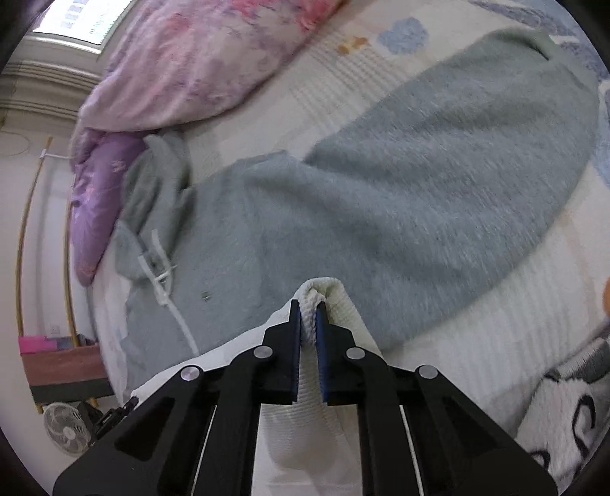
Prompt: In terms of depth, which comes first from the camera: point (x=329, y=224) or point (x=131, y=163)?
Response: Point (x=329, y=224)

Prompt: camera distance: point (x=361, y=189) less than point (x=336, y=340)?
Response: No

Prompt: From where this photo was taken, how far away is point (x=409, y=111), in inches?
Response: 6.1 inches

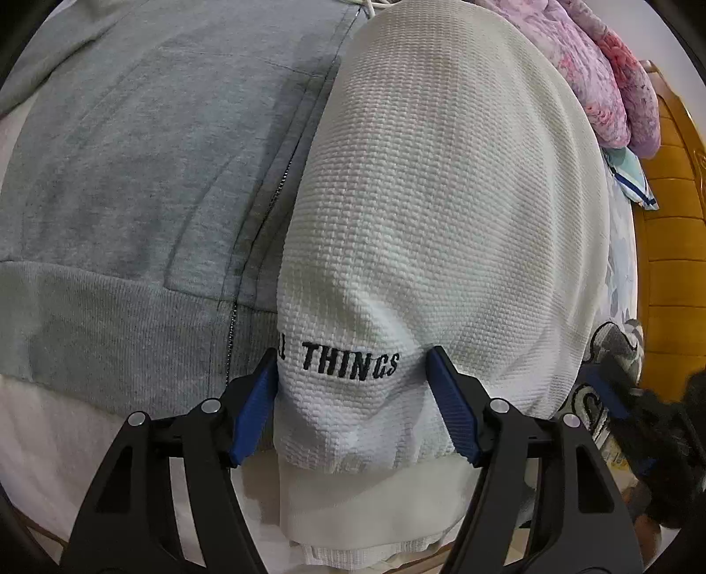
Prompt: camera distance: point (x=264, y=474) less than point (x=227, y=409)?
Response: No

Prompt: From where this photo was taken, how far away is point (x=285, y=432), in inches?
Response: 4.1 inches

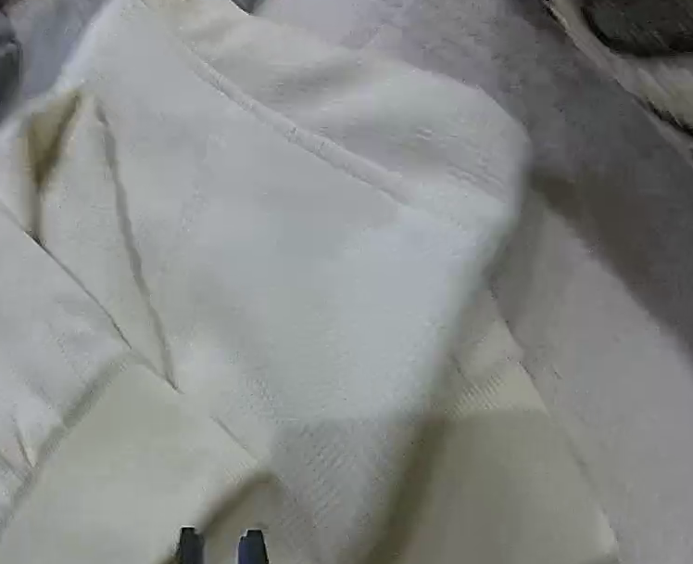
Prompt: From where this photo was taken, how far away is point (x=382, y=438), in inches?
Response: 5.7 inches

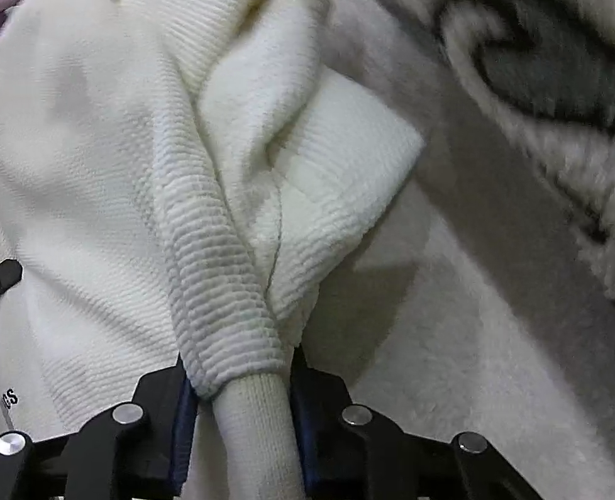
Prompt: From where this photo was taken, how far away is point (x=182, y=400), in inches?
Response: 3.3 inches

